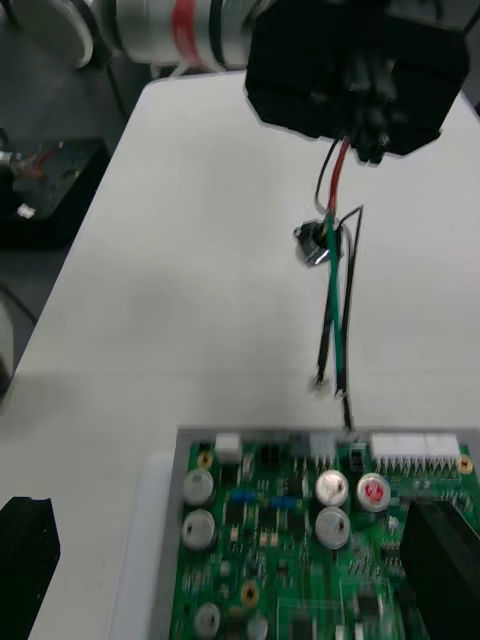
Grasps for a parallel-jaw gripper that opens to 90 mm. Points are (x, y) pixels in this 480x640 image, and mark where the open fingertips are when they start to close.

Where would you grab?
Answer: [[228, 425], [231, 477]]

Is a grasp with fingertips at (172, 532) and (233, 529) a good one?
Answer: Yes

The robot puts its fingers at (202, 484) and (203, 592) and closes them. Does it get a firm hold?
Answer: No

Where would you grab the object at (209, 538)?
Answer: [[162, 537], [243, 525]]

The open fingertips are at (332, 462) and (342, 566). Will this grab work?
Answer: Yes

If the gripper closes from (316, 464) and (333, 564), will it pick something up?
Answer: Yes

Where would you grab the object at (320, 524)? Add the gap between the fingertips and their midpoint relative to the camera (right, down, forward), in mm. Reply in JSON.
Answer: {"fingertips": [[323, 460], [337, 569]], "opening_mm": 57, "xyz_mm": [54, 107, 220]}

